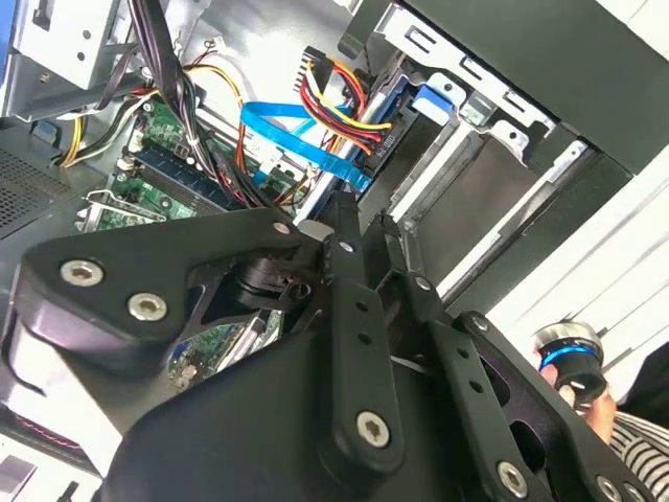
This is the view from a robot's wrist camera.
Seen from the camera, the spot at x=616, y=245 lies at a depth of 37 centimeters.
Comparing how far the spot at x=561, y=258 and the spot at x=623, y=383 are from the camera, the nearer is the spot at x=561, y=258.
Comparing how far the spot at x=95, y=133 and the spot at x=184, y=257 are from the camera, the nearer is the spot at x=184, y=257.
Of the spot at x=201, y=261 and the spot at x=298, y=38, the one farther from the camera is the spot at x=298, y=38.
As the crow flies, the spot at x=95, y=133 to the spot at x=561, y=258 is 43 centimeters.
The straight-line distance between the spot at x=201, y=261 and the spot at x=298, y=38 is 28 centimeters.
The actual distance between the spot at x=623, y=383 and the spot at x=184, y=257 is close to 79 centimeters.
